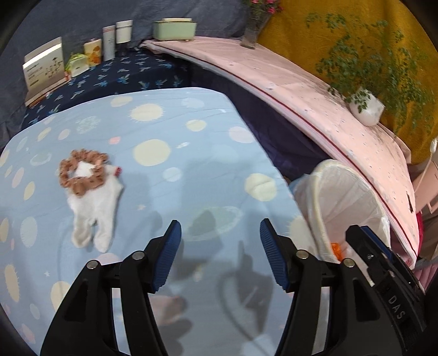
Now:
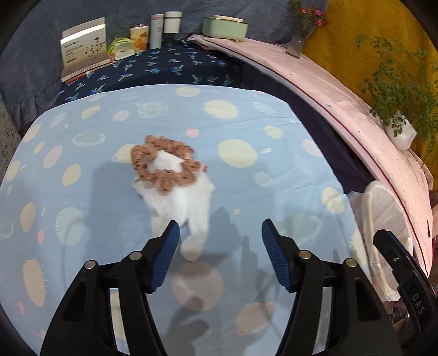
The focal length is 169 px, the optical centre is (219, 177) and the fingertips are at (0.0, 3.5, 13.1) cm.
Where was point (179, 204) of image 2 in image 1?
[91, 205]
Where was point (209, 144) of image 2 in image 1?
[126, 148]
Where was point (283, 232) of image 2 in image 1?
[189, 225]
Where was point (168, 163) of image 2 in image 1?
[84, 171]
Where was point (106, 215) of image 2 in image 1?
[50, 219]
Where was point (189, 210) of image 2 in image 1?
[98, 209]
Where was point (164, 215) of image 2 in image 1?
[79, 215]
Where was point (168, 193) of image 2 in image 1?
[82, 196]
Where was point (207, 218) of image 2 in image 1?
[112, 215]
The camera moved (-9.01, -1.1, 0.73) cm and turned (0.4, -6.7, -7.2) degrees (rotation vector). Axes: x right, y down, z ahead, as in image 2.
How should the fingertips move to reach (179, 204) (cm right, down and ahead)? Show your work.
In image 1: (91, 205)
Lens distortion: too large to triangulate
Estimated depth ≈ 15.2 cm
Right of the camera = (x − centre x) × depth / focal length = (179 − 219) × 15.2 / 169 = -3.6 cm
Down from the camera = (y − centre y) × depth / focal length = (204 − 177) × 15.2 / 169 = 2.4 cm
Offset = (right, down, depth) − fingertips = (-3.6, 2.4, 15.2) − (0.0, 3.5, 13.1) = (-3.6, -1.1, 2.1) cm
Between the fingers? no
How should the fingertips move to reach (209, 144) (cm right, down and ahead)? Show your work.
In image 1: (126, 148)
Lens distortion: too large to triangulate
Estimated depth ≈ 22.8 cm
Right of the camera ≈ -1.5 cm
Down from the camera ≈ -4.6 cm
Offset = (right, down, depth) − fingertips = (-1.5, -4.6, 22.8) − (0.0, 3.5, 13.1) = (-1.5, -8.1, 9.7) cm
Between the fingers? no
